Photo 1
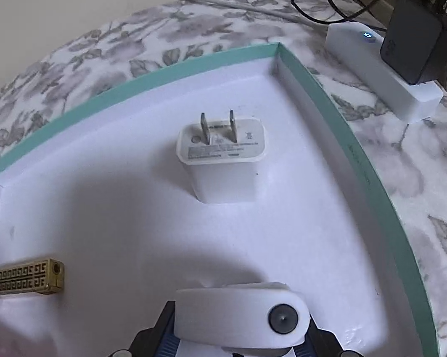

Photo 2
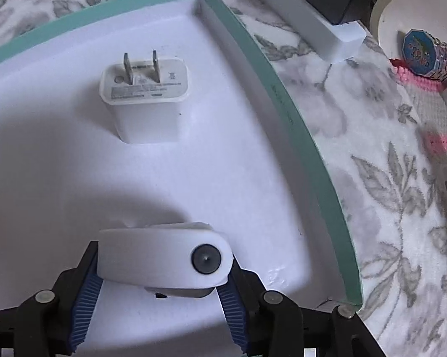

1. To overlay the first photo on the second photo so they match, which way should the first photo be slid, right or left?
Left.
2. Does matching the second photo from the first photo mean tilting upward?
No.
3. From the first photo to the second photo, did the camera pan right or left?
Right.
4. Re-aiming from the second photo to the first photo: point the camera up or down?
Up.
